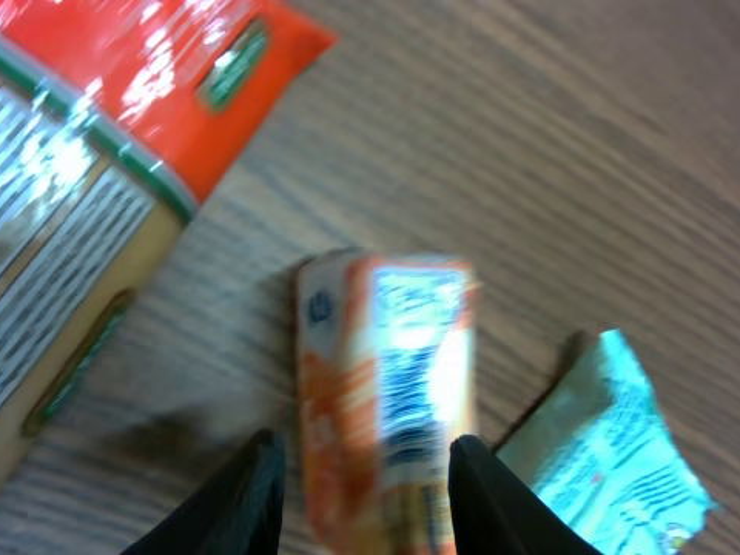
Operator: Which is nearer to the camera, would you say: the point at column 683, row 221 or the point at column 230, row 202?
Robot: point at column 230, row 202
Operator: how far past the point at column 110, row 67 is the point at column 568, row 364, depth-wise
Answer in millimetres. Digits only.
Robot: 97
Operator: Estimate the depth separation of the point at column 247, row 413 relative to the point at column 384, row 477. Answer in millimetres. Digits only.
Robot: 36
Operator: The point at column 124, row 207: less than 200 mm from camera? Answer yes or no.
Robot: yes
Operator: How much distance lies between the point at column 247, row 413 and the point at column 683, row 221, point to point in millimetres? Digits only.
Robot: 213
